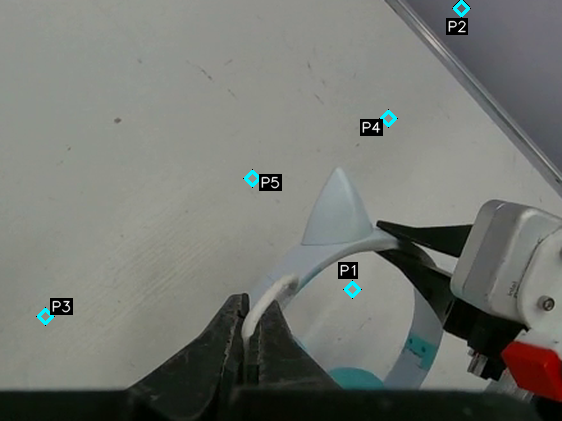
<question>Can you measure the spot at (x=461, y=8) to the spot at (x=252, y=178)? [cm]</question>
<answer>Roughly 39.1cm</answer>
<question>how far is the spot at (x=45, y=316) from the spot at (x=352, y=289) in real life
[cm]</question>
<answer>Roughly 30.3cm</answer>
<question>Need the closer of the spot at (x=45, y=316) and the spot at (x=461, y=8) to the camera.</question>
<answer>The spot at (x=45, y=316)</answer>
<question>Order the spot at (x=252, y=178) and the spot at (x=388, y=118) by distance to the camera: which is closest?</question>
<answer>The spot at (x=252, y=178)</answer>
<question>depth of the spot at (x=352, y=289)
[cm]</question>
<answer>Roughly 53.7cm</answer>
